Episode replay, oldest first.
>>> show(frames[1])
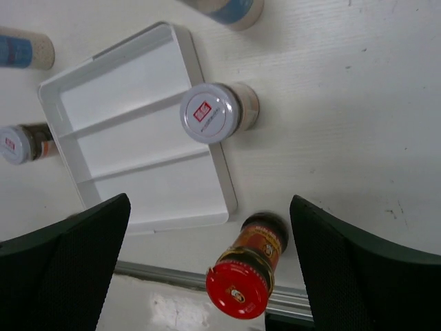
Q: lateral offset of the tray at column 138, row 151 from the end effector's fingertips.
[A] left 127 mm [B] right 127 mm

A

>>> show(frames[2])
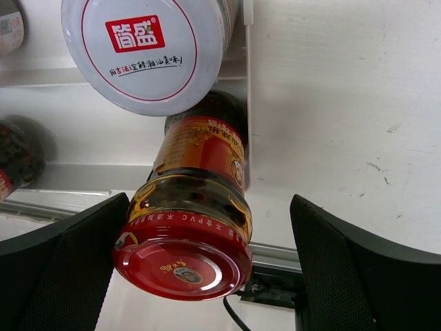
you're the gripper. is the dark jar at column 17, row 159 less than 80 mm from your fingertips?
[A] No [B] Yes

A

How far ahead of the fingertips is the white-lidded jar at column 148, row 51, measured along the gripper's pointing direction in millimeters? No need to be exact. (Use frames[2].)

18 mm.

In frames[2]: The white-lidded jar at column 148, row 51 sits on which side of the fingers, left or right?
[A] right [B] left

B

